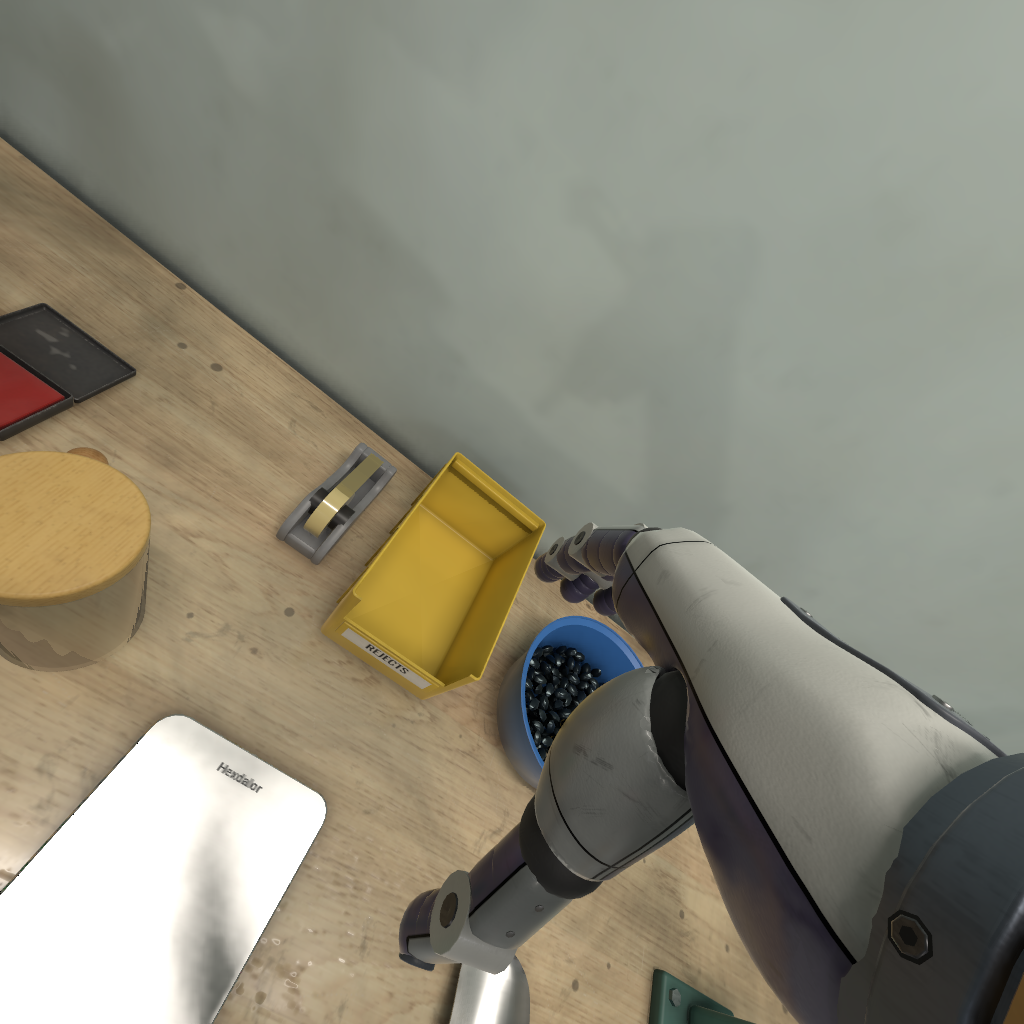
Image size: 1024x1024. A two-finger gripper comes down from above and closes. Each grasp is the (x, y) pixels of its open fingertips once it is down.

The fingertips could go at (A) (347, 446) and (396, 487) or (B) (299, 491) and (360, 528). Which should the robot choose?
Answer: B

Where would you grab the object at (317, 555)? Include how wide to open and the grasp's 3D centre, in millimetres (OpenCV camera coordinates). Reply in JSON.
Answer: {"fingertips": [[316, 475], [369, 514]], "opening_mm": 76, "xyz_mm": [-201, -20, 565]}

